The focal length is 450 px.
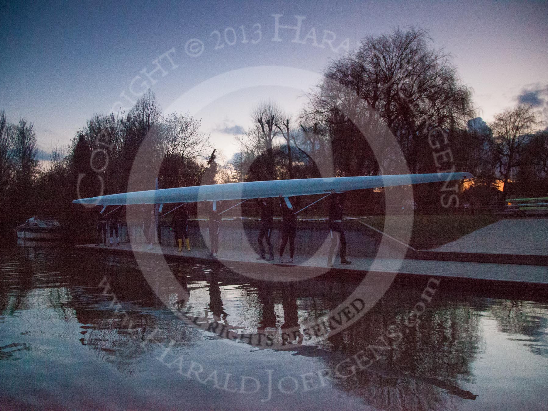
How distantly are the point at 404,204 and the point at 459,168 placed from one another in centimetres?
467

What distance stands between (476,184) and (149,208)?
3130cm

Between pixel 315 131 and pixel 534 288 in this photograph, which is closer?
pixel 534 288

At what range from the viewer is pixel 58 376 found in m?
4.85

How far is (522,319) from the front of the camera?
7.07 meters

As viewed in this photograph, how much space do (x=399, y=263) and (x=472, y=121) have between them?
712 inches

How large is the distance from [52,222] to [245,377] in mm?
31307

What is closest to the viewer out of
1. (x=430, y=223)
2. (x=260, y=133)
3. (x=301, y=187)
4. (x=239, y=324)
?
(x=239, y=324)

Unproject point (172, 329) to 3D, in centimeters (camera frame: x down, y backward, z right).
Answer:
(185, -667, -152)

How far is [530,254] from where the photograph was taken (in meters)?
12.7

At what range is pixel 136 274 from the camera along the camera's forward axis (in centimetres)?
1296

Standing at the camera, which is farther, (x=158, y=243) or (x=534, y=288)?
(x=158, y=243)

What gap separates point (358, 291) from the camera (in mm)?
9634

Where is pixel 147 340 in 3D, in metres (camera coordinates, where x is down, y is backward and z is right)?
(1.85, -6.10, -1.74)

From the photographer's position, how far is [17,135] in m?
51.5

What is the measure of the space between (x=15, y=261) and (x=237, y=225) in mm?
8496

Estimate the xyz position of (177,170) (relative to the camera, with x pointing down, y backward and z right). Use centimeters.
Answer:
(-252, -3256, -709)

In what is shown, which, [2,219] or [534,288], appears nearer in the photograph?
[534,288]

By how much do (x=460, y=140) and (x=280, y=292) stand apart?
2014cm

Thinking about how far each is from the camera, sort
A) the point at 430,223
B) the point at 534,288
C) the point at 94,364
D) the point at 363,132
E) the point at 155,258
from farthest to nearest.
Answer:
the point at 363,132
the point at 430,223
the point at 155,258
the point at 534,288
the point at 94,364

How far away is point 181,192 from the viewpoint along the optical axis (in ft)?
47.0

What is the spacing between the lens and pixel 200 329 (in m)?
6.72

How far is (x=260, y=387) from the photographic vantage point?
4.56m
